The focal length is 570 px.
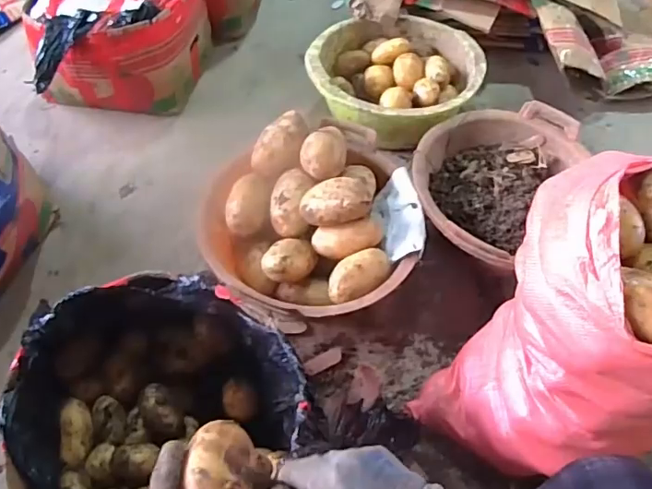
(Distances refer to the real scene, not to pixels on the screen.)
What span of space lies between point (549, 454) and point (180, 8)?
3.681 ft

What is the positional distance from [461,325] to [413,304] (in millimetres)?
93

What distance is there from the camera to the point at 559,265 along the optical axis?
506 millimetres

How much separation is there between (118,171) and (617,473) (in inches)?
47.01

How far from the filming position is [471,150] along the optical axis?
3.737ft

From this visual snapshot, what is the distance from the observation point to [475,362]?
2.758 feet

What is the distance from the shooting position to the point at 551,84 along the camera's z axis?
140.9 cm

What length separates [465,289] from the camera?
102.2 cm

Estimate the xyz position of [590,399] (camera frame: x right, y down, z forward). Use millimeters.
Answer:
(303, 190, 602)

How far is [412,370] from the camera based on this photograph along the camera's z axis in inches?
37.95

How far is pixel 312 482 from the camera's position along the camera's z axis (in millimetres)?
396

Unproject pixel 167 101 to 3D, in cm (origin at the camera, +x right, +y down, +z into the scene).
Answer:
(-38.6, -32.0, 127.0)

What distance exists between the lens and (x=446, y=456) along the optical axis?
2.787ft

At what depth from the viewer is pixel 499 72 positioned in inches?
58.62

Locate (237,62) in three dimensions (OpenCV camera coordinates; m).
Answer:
(-0.250, -0.466, 1.436)
